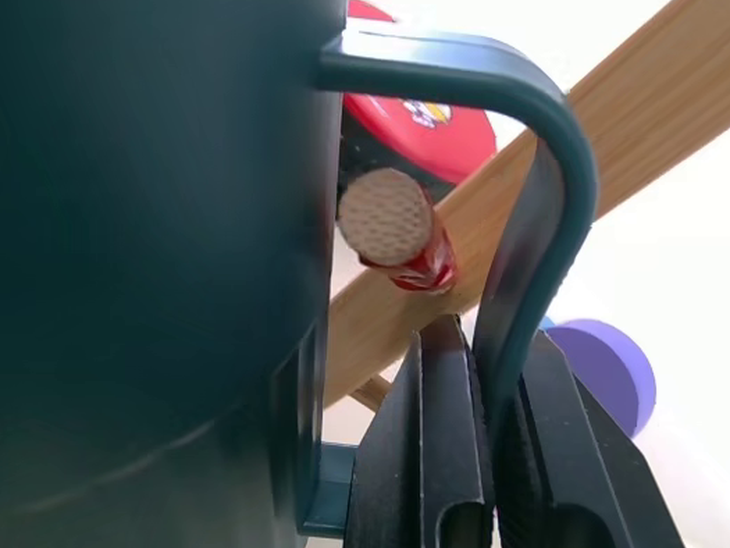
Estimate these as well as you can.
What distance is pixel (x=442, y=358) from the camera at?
75 millimetres
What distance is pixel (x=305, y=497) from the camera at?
95 millimetres
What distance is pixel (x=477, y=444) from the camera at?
62 millimetres
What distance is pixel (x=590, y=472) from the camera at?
59 millimetres
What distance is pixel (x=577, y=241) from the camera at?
60 millimetres
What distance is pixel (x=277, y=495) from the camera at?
85 millimetres
